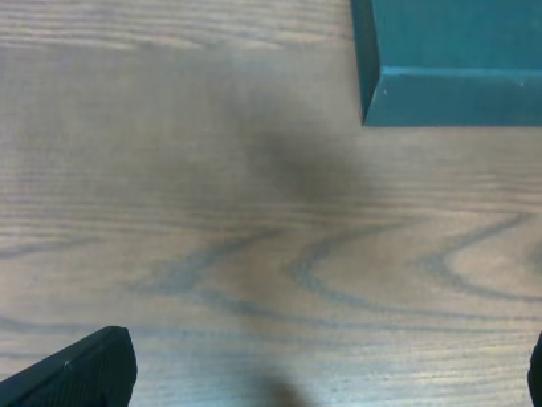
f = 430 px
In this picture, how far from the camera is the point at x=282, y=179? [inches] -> 14.4
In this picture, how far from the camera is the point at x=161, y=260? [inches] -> 13.6
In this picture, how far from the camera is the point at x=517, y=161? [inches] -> 14.4
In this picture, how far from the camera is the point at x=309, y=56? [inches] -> 16.0
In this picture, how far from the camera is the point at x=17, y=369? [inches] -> 12.8
